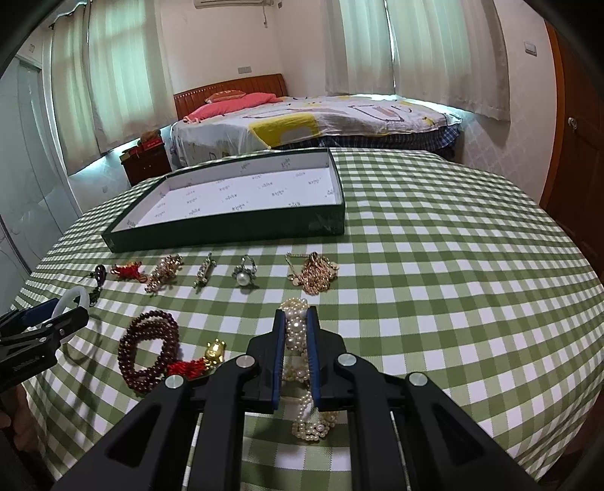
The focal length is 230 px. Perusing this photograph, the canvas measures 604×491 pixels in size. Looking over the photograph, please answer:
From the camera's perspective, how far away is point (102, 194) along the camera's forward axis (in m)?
1.824

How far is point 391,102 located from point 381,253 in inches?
59.22

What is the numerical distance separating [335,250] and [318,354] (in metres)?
0.144

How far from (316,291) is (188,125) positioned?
199.7 centimetres

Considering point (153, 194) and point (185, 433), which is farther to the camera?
point (153, 194)

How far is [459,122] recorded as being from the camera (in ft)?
3.352

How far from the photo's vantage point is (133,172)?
66.25 inches

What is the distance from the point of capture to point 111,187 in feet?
6.096

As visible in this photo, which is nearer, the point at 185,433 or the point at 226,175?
the point at 185,433

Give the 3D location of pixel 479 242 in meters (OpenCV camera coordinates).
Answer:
(0.204, -0.019, 0.194)

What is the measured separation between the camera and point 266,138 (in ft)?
1.904

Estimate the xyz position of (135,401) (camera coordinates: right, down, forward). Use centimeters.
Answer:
(-11.4, 10.2, 11.3)

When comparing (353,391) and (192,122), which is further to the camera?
(192,122)

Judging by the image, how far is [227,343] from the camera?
0.493ft

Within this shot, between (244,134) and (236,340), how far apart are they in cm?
59.2

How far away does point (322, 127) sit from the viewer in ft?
2.097

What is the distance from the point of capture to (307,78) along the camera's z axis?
201.5cm

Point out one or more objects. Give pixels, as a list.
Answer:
- pearl ring (244, 276)
- gold chain (313, 278)
